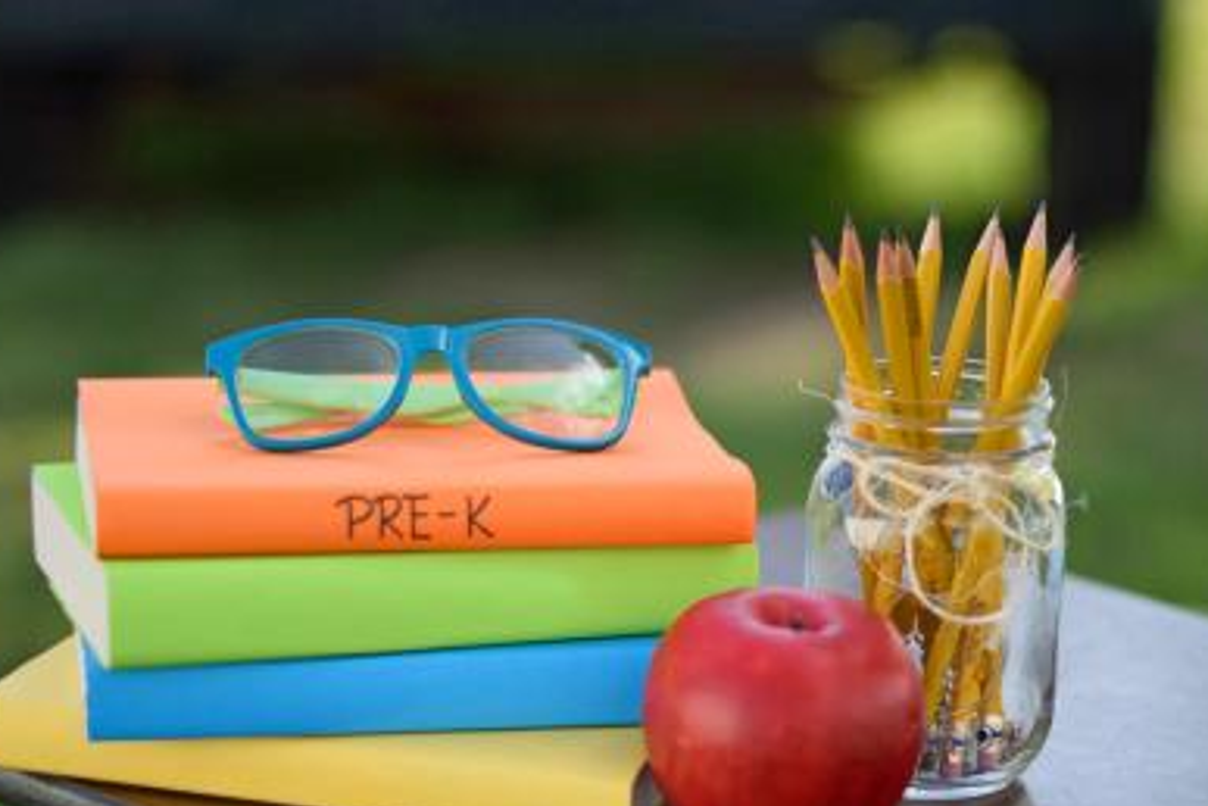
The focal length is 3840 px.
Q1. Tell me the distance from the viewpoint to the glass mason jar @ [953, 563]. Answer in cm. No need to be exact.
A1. 120 centimetres.

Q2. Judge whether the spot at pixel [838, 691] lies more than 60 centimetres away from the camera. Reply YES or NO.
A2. YES.

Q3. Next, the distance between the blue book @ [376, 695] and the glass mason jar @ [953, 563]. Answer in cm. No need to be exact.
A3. 18 centimetres.

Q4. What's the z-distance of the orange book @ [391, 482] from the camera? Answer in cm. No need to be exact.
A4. 119 centimetres.

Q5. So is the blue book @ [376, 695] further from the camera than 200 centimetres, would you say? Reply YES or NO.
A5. NO.

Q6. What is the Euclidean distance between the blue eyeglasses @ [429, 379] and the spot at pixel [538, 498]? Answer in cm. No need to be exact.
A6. 12 centimetres.

